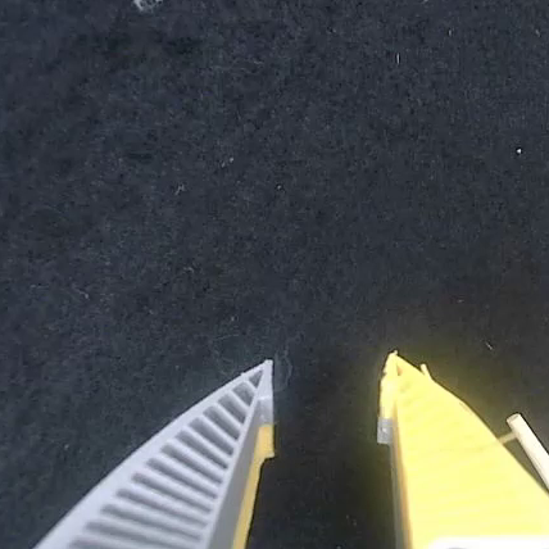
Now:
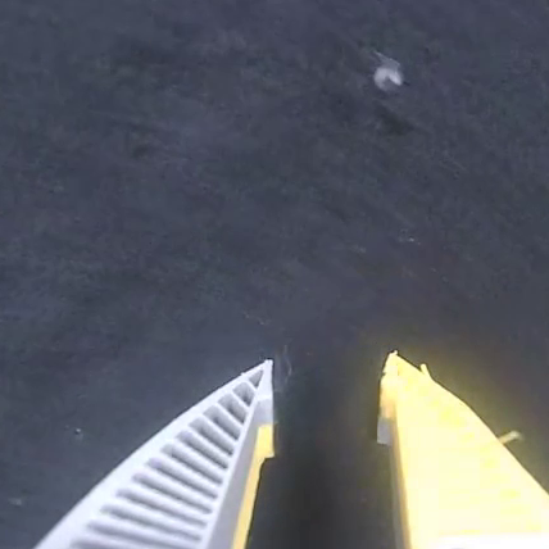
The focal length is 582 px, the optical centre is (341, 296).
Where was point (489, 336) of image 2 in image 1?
[358, 234]
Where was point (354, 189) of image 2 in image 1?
[155, 127]
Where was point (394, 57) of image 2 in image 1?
out of view
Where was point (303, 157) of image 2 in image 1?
[85, 112]
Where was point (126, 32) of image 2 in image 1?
out of view
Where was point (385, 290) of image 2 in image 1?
[225, 222]
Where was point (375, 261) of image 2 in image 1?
[203, 195]
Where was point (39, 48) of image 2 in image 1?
out of view
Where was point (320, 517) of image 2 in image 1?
hidden
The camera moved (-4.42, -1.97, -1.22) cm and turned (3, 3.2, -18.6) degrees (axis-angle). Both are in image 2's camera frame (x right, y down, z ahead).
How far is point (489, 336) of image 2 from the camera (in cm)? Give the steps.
Same point in image 1: (358, 234)
Lens distortion: small
With the camera's turn undone = (358, 234) rotated by (-3, -3.2, 18.6) degrees = (340, 268)
Shift in x = 340 − 489 = -149 px
Pixels from centre = 340 − 341 = -1 px
Depth = (focal length × move right − pixels from centre × move ahead) ÷ shift = (582 × (-4.42) − (-1) × (-1.22)) ÷ (-149) = (-2572.44 − 1.22) ÷ (-149) = -2573.66 ÷ (-149) = 17.3 cm
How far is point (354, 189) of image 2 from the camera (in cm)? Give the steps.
Same point in image 1: (155, 127)
Lens distortion: small
With the camera's turn undone = (155, 127) rotated by (-3, -3.2, 18.6) degrees = (182, 101)
Shift in x = 182 − 354 = -172 px
Pixels from centre = 182 − 341 = -159 px
Depth = (focal length × move right − pixels from centre × move ahead) ÷ shift = (582 × (-4.42) − (-159) × (-1.22)) ÷ (-172) = (-2572.44 − 193.98) ÷ (-172) = -2766.42 ÷ (-172) = 16.1 cm
